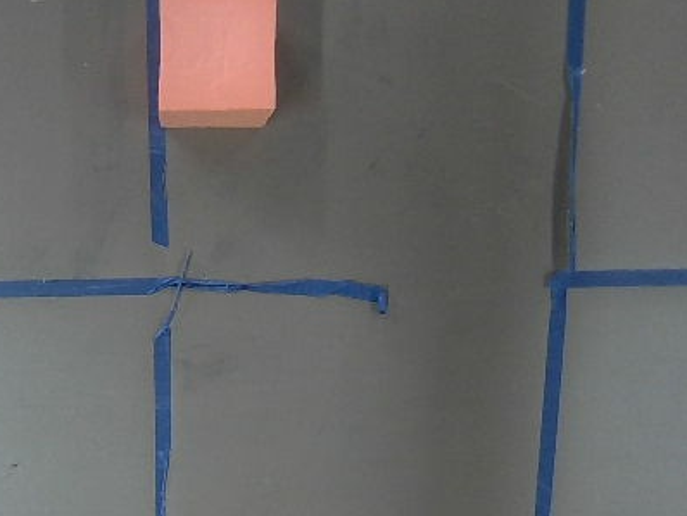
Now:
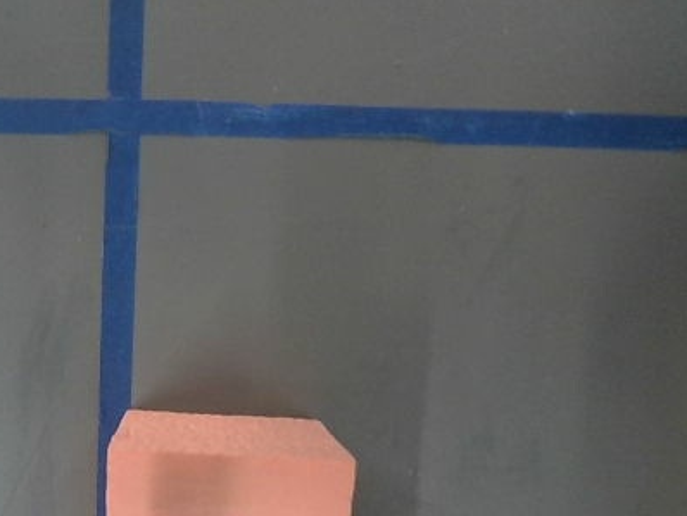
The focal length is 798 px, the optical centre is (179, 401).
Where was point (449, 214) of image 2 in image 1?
out of view
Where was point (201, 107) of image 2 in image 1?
out of view
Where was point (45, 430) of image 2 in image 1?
[117, 24]
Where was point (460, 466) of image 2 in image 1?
[344, 31]
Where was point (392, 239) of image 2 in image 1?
out of view
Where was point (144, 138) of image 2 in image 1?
out of view
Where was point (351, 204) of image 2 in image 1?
out of view
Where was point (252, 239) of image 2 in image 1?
out of view
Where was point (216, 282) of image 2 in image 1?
out of view
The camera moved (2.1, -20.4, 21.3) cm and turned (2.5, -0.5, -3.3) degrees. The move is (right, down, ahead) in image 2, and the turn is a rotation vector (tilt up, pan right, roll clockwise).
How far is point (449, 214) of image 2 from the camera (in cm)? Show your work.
In image 1: out of view, so can't triangulate
Depth ≈ 23.4 cm
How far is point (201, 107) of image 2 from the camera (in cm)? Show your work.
In image 1: out of view, so can't triangulate
Depth ≈ 23.1 cm
